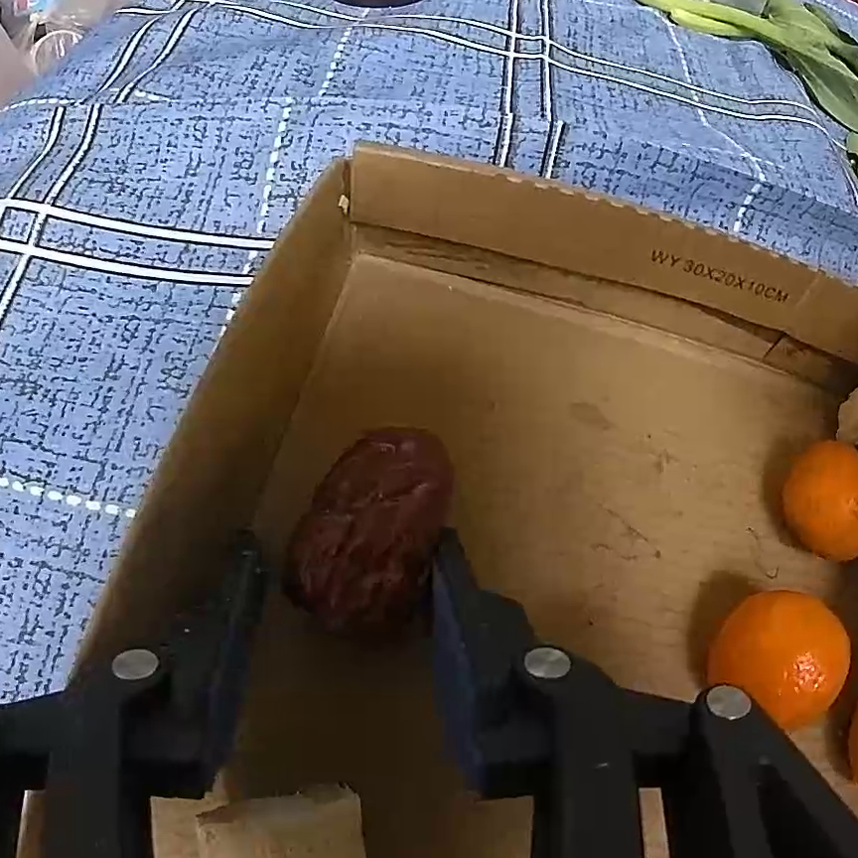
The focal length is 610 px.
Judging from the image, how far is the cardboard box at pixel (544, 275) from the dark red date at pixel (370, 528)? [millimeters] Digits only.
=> 87
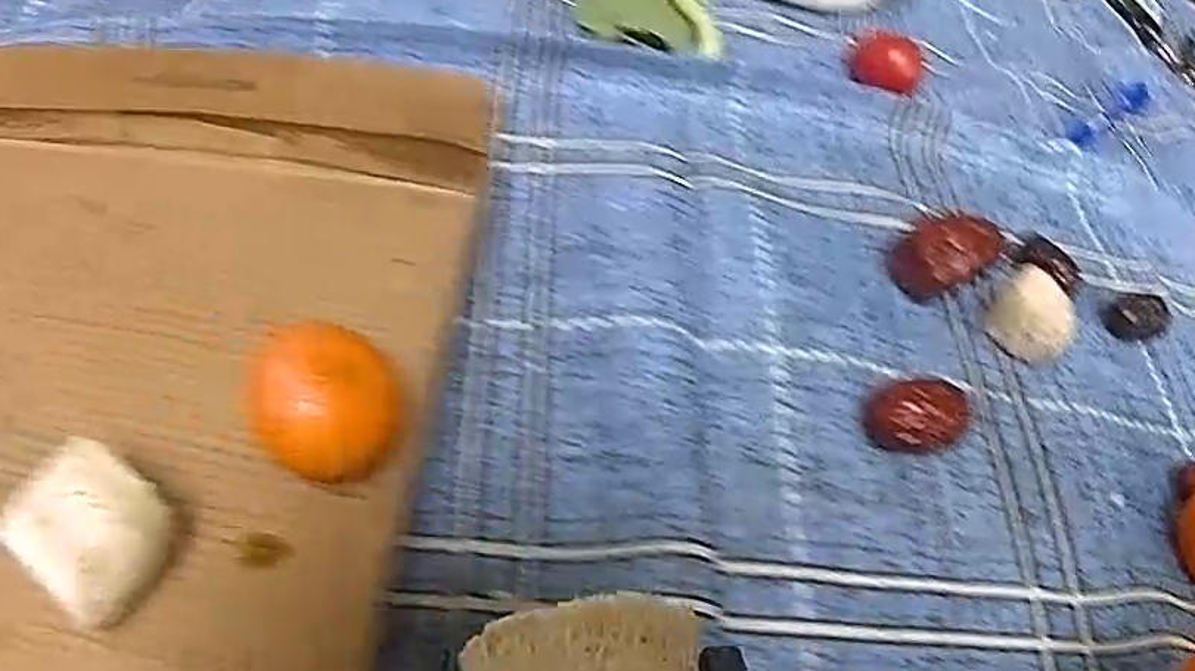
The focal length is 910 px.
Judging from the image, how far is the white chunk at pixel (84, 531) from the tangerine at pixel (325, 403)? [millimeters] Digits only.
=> 59
